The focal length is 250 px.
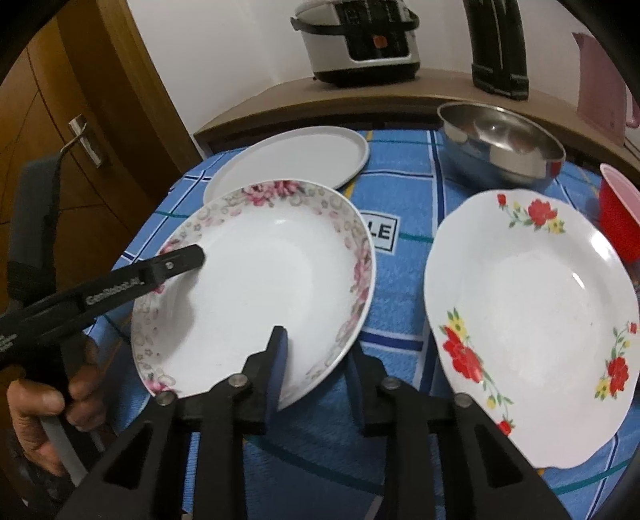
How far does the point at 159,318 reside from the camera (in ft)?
0.51

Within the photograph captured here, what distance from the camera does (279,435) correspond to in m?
0.10

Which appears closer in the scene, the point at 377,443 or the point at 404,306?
the point at 377,443

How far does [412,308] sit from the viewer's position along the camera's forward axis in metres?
0.13

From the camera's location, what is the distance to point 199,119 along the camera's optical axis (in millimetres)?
410

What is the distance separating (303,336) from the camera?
0.431ft

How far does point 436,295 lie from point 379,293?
0.04 m

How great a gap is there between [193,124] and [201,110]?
4.3cm

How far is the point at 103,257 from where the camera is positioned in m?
0.43

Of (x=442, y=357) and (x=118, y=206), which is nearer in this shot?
(x=442, y=357)

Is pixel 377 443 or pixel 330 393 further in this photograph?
pixel 330 393

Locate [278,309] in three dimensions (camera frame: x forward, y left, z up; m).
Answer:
(0.146, 0.021, -0.022)

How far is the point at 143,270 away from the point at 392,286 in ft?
0.46

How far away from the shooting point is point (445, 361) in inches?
3.23

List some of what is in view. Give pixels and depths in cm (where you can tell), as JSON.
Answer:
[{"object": "red-flowered plate", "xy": [532, 320]}, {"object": "steel bowl", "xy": [500, 148], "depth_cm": 11.2}, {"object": "red cup", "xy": [620, 207]}]

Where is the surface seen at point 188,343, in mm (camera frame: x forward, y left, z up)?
(146, 84, -47)

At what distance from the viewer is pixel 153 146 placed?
14.13 inches

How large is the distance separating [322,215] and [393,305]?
0.246 feet
